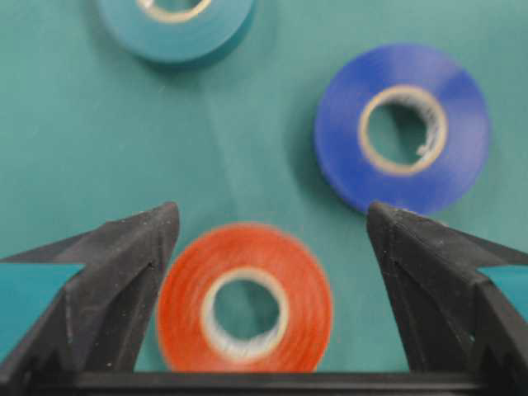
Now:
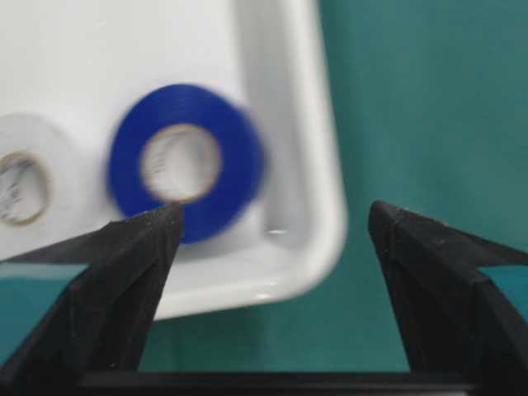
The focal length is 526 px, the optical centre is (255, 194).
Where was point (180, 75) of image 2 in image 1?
out of view
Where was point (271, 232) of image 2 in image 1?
out of view
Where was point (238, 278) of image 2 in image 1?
out of view
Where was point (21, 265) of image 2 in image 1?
on the gripper
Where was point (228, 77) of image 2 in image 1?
out of view
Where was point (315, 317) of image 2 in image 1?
out of view
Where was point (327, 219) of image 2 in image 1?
out of view
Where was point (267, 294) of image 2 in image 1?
out of view
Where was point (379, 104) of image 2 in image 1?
out of view
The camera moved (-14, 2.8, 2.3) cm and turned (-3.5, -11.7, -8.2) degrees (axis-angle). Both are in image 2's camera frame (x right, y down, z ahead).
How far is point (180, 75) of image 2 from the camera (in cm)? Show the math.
In image 1: out of view, so can't triangulate
Depth by eye ~ 26.4 cm
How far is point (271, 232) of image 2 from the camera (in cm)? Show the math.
In image 1: out of view, so can't triangulate
Depth by eye ~ 25.2 cm
